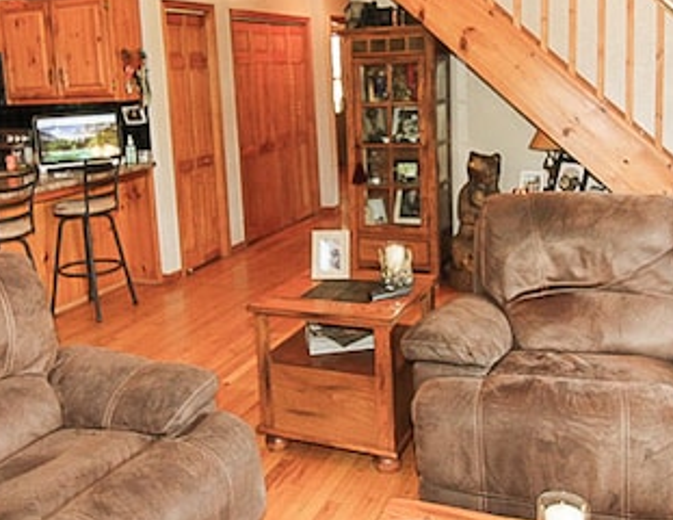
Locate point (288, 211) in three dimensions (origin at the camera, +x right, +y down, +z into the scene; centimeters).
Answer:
(-49, -49, 785)

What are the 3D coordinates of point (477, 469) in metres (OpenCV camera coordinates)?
(0.43, 0.65, 2.66)

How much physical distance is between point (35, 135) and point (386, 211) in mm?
2661

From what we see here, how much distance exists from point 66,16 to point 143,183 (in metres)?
1.34

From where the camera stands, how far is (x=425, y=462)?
2735mm

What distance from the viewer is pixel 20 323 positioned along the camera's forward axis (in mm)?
2421

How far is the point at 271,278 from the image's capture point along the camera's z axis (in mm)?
5938

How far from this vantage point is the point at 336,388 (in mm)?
3136

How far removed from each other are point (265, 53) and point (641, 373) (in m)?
5.38

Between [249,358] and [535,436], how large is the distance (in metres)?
2.05

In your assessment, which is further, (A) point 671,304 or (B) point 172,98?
(B) point 172,98

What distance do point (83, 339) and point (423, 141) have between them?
2.65m

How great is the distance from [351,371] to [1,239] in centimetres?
231

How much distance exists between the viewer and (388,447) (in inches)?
122

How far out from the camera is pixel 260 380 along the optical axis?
3.25 m

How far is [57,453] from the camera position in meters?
2.22

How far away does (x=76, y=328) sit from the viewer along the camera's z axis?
486cm

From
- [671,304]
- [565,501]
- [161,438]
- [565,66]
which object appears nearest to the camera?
[565,501]

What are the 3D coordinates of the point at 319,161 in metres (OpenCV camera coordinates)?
(-0.20, -1.07, 8.57)

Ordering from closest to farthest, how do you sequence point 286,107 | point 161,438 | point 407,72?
point 161,438 → point 407,72 → point 286,107

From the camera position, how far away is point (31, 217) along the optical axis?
4646 mm

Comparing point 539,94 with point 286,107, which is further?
point 286,107

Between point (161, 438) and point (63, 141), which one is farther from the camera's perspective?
point (63, 141)
